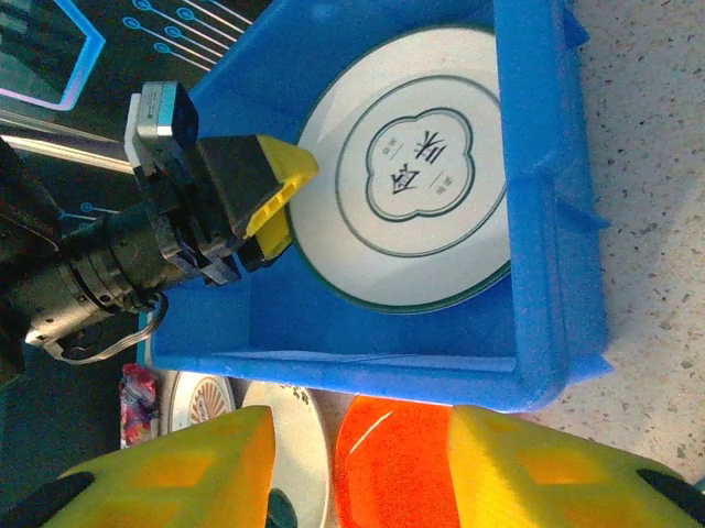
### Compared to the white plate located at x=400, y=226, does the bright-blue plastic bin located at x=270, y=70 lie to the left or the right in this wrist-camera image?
left

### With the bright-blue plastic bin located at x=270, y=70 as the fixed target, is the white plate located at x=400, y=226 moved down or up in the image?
up

